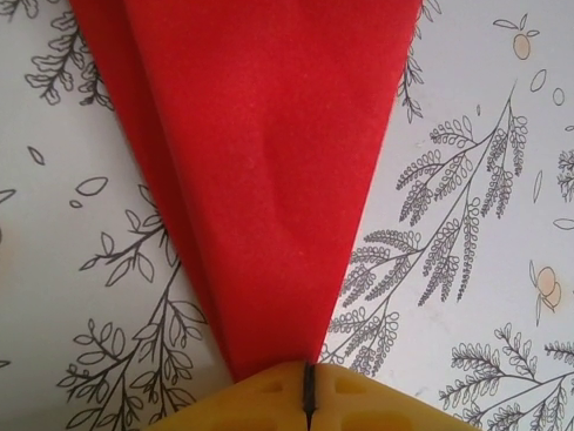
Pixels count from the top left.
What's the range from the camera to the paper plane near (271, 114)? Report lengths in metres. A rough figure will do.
approx. 0.09 metres
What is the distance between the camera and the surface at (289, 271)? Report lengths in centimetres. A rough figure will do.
approx. 9 centimetres
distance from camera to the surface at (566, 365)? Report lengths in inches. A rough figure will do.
approx. 6 inches
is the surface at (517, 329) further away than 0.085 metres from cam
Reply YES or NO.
YES
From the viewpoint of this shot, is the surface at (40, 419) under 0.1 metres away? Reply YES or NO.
YES
